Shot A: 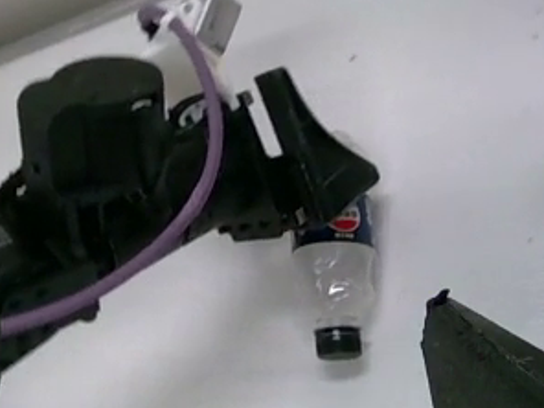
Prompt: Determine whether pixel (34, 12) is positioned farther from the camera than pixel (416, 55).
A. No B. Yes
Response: B

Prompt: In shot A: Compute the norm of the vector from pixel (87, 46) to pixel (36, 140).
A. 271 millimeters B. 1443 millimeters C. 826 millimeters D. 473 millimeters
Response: D

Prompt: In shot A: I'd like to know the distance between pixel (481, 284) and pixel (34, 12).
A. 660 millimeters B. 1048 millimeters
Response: A

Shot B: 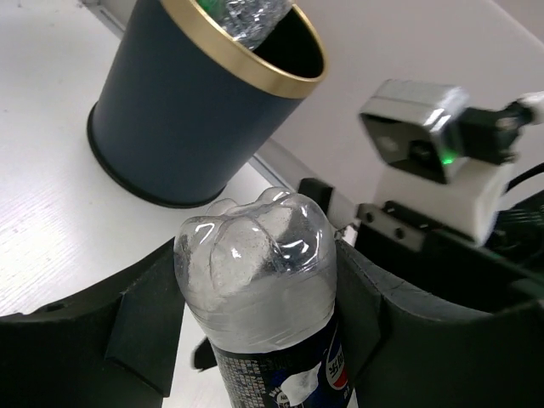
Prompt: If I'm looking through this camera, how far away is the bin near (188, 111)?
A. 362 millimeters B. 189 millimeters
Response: A

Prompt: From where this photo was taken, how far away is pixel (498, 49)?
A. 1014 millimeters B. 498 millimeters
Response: B

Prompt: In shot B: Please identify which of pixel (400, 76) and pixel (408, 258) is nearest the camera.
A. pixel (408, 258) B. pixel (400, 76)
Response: A

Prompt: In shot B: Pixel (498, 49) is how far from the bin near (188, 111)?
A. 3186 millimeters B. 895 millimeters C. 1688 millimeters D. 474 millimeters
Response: D

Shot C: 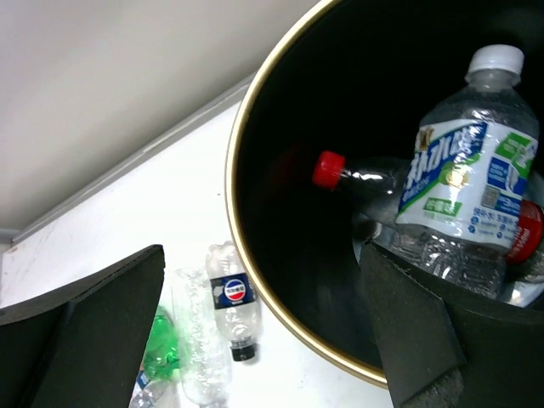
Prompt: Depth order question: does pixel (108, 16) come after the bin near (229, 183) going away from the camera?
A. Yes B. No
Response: A

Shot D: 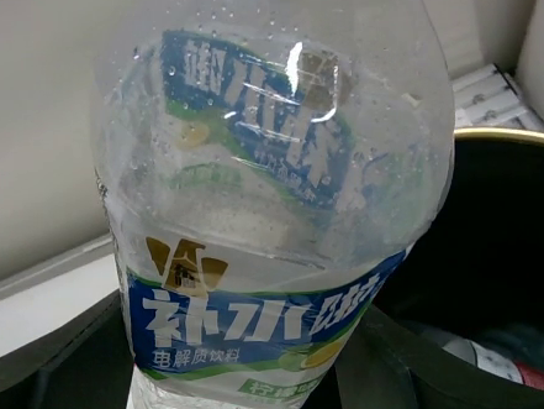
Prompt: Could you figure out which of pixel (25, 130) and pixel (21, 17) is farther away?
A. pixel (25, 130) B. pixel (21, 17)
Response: A

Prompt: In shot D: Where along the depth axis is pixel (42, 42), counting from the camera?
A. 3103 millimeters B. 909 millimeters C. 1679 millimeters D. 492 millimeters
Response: D

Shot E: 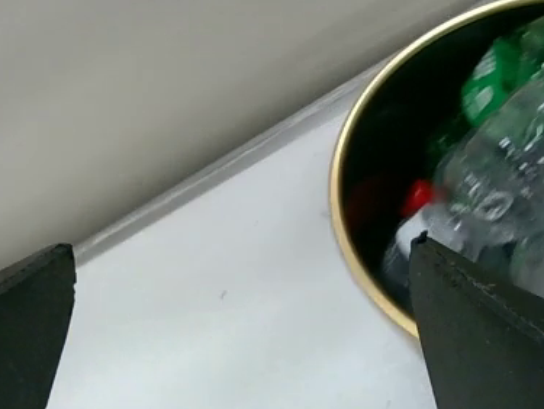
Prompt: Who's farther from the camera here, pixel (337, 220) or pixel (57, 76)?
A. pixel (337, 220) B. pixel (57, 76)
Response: B

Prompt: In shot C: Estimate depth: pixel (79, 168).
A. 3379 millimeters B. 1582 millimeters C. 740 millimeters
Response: C

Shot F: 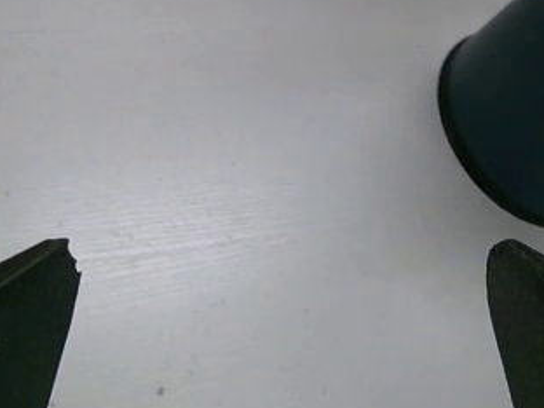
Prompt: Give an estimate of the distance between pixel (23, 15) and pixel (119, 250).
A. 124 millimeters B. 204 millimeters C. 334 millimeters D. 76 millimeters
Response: B

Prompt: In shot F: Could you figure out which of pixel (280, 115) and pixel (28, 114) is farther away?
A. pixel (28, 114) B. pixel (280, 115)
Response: B

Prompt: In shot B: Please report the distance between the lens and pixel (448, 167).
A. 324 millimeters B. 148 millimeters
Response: B

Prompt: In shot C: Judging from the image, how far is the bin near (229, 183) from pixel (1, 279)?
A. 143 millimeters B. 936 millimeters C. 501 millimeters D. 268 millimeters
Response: B

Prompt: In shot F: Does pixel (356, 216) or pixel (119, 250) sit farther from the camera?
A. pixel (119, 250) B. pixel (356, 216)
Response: B

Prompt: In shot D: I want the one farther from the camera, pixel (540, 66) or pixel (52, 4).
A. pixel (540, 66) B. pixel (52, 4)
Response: A

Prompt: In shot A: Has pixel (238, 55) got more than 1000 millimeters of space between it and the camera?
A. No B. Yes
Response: A

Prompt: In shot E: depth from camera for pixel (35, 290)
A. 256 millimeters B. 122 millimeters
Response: B

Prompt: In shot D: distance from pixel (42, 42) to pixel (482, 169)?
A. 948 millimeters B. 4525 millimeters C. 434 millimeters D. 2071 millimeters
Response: C

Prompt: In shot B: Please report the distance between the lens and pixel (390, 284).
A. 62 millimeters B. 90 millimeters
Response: B

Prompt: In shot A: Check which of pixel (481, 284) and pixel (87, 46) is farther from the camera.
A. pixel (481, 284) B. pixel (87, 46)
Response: B

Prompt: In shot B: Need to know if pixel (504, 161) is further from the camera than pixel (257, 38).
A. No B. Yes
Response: A

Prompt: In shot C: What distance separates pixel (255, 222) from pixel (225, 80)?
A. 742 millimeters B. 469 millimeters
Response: B

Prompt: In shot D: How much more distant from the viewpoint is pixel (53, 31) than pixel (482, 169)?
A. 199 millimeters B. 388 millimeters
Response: A

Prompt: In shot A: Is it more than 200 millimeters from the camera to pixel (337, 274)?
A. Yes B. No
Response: A

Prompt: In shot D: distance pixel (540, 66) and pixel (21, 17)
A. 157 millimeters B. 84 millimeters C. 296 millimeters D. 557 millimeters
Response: D

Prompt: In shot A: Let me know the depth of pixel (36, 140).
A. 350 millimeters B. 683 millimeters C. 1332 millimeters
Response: A

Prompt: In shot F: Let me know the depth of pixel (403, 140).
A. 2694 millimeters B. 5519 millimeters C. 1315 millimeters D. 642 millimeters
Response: D

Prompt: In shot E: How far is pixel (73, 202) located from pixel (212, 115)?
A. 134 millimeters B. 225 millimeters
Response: B

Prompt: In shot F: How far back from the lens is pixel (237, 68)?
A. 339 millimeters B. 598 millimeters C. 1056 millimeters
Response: B

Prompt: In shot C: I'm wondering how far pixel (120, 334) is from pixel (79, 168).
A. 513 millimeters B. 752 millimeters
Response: B

